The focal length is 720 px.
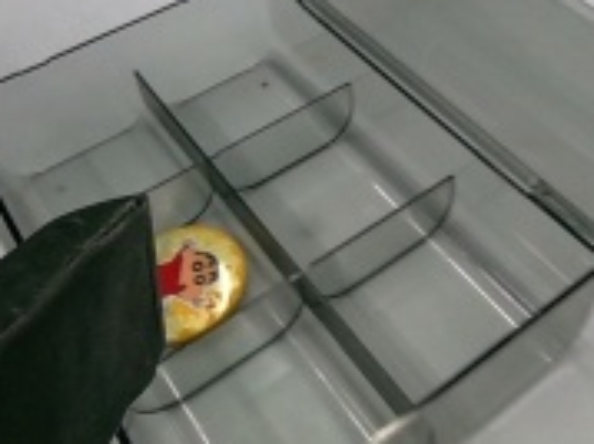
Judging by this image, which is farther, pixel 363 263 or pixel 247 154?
pixel 247 154

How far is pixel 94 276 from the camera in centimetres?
8.0

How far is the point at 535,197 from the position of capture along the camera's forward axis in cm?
19.5

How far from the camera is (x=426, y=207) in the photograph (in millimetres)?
229

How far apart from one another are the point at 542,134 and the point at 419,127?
0.064m

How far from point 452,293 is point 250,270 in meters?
0.067

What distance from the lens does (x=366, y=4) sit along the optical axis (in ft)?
1.080

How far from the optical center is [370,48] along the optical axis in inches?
9.67

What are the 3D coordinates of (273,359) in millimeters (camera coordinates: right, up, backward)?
(-6, -41, -226)

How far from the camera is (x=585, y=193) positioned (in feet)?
0.809

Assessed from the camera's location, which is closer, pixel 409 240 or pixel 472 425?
pixel 472 425

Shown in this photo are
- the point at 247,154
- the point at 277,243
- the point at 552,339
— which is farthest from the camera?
the point at 247,154

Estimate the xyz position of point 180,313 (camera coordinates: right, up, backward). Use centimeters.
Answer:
(-3.5, -2.8, -23.5)

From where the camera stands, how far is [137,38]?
27.4cm

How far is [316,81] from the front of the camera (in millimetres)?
289

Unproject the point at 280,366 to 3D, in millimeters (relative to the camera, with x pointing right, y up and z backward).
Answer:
(-4, -43, -225)

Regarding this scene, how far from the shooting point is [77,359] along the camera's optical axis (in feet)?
0.256

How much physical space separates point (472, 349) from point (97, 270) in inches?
6.25

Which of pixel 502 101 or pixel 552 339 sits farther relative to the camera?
pixel 502 101

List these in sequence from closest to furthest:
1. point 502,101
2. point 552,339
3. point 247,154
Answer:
point 552,339 < point 247,154 < point 502,101

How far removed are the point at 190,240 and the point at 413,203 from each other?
0.252 feet

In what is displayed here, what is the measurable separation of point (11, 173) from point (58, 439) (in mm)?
228
